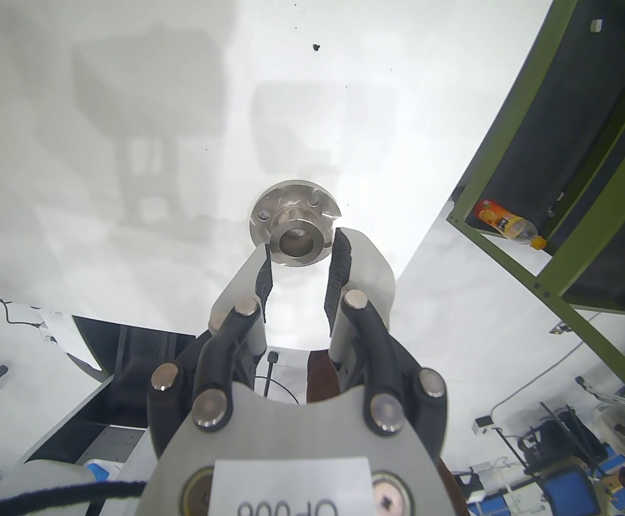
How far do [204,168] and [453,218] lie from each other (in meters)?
0.766

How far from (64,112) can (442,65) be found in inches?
7.28

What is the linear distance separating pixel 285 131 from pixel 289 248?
6.0 centimetres

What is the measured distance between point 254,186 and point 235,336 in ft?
0.277

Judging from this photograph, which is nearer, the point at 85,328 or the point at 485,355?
the point at 85,328

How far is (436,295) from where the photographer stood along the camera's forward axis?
3.458ft

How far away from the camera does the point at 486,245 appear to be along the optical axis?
569mm

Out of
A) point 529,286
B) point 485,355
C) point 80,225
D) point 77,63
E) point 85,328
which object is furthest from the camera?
point 485,355

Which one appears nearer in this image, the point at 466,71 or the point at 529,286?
the point at 466,71

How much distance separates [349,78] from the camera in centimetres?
10.4

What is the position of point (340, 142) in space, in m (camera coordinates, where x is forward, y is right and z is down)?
(0.119, 0.019, -0.056)

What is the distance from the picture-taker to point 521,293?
1.082 m

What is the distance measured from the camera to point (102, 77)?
101 mm

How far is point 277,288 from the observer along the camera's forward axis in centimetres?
17.5

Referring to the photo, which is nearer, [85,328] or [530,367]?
[85,328]

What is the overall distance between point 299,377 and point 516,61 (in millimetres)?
1462

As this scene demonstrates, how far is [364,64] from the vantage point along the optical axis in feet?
0.330

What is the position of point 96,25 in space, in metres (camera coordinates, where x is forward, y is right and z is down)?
(0.089, -0.089, -0.098)

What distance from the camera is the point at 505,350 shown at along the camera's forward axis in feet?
4.377

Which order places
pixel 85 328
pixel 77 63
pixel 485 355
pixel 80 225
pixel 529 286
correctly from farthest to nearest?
pixel 485 355, pixel 85 328, pixel 529 286, pixel 80 225, pixel 77 63

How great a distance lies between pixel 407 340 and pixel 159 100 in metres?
1.389

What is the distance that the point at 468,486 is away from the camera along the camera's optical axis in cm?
244.6

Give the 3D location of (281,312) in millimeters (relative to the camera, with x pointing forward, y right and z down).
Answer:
(190, -17, 49)
